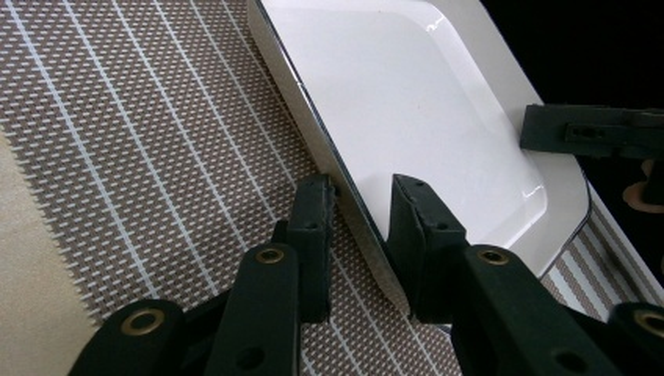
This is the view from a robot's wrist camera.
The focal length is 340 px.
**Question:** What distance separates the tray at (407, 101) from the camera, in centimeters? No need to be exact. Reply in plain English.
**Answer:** The estimated depth of the tray at (407, 101) from the camera is 16 cm.

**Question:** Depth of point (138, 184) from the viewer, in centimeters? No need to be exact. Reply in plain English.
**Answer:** Point (138, 184) appears at a camera distance of 9 cm.

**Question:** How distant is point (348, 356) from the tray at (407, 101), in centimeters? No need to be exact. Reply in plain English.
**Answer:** The distance from the tray at (407, 101) to point (348, 356) is 12 cm.

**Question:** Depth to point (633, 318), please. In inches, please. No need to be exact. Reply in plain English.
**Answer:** The camera is separated from point (633, 318) by 2 in.

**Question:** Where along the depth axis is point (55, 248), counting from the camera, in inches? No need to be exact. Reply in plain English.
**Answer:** Along the camera's viewing axis, point (55, 248) is 3 in out.

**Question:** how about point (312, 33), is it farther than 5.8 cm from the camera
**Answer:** yep

